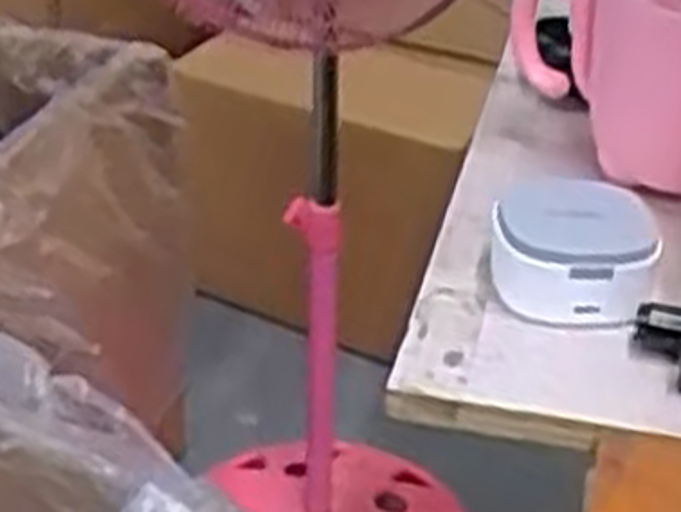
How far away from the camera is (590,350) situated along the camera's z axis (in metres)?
0.465

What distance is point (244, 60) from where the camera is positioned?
160.7cm

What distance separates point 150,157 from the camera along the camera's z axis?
4.420ft

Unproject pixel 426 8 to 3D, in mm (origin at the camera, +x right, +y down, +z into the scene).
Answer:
(65, -188, 1075)

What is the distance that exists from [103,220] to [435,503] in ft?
1.449

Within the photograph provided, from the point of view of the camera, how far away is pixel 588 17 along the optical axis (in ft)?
1.861

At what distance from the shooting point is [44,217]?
4.008ft

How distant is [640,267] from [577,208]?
1.54 inches

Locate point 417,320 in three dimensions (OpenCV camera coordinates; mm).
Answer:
(25, 20, 465)

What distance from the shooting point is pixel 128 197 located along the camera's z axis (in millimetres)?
1323

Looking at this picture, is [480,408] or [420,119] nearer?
[480,408]

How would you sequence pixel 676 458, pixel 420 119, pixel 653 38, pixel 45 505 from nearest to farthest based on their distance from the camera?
pixel 676 458
pixel 653 38
pixel 45 505
pixel 420 119

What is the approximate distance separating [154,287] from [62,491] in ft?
2.077

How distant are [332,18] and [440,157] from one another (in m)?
0.368

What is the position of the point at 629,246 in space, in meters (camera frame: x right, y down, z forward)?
(0.092, -0.003, 0.458)

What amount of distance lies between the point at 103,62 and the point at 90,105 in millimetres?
102

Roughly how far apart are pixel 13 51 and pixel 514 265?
1.038 m

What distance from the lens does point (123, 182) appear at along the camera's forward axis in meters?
1.310

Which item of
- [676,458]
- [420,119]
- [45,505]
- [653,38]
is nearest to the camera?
[676,458]

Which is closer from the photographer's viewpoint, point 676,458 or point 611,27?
point 676,458

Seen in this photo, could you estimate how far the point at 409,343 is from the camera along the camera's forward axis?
1.506 feet

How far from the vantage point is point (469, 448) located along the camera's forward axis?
1583 mm

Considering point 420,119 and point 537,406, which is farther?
point 420,119
